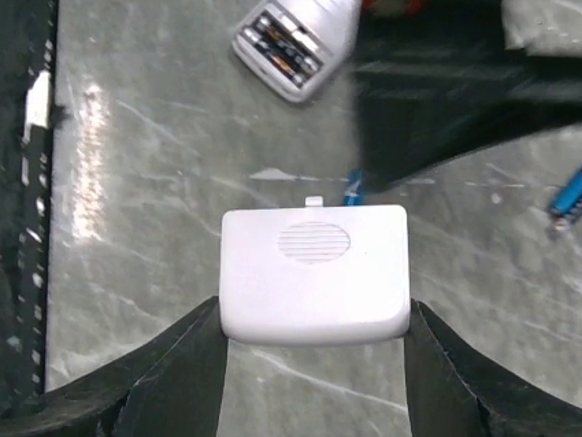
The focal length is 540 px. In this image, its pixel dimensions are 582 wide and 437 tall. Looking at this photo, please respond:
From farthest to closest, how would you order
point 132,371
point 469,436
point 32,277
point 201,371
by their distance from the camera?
point 32,277
point 201,371
point 132,371
point 469,436

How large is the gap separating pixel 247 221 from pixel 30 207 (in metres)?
0.189

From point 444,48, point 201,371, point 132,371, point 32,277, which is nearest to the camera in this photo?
point 132,371

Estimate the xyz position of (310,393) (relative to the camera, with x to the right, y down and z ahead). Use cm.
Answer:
(1.1, 9.7, 29.3)

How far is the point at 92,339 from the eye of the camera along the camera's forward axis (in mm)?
282

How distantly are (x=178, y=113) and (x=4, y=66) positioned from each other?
9.0 centimetres

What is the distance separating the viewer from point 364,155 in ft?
0.693

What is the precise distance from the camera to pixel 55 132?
11.63 inches

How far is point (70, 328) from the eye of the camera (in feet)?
0.922

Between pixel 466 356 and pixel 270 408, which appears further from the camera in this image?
pixel 270 408

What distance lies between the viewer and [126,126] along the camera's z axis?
302mm

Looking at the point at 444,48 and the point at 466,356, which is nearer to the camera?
the point at 466,356

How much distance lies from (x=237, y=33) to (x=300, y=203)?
102mm

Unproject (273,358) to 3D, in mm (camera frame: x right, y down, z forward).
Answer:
(-10, 77, 294)

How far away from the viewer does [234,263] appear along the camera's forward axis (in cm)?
13.9

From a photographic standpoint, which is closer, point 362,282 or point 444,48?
point 362,282

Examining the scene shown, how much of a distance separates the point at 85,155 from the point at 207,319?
0.198 metres

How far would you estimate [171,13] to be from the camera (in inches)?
12.41

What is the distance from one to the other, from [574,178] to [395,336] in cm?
25.8

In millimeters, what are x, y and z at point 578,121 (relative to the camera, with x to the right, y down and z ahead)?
(89, -30, 162)

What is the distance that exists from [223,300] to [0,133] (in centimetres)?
21.1

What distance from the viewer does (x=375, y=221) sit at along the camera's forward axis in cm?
13.8

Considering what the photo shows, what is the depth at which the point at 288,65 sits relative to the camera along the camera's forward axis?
1.012 feet
